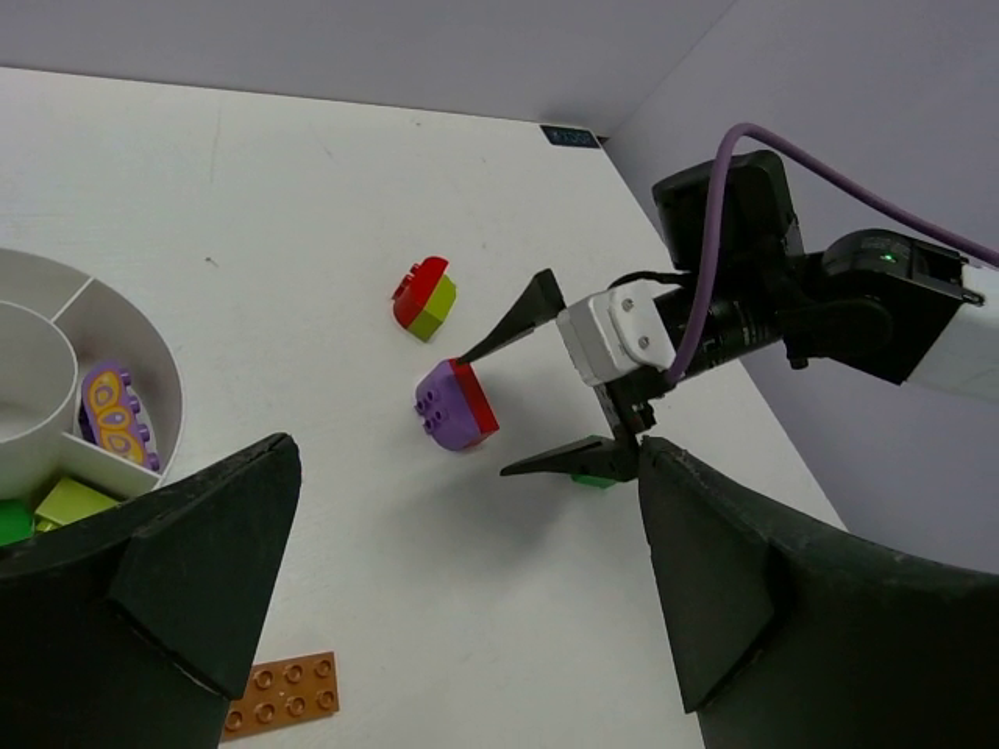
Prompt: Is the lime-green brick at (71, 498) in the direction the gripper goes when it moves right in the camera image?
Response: no

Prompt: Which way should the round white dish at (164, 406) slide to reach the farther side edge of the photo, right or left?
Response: right

